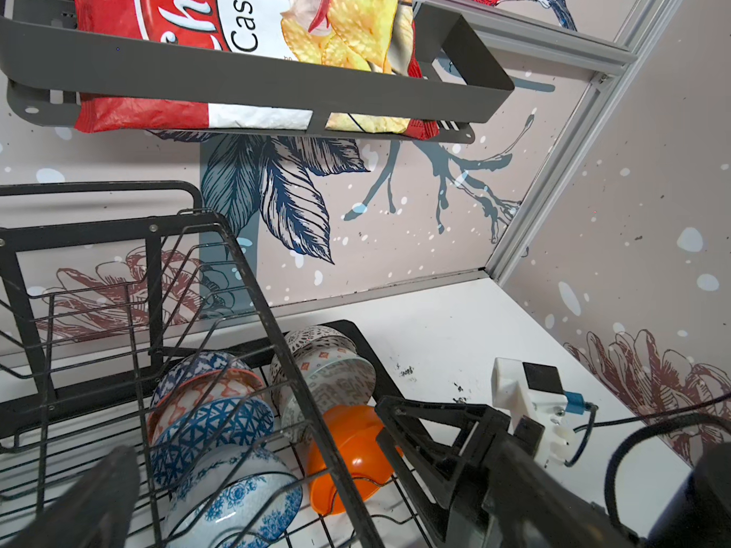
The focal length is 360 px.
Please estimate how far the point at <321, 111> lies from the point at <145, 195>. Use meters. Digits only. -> 0.259
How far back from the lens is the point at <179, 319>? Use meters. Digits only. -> 0.513
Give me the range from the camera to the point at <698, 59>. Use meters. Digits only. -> 0.578
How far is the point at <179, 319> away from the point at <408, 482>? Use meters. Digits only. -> 0.398
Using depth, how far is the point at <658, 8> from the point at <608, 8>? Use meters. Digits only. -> 0.071
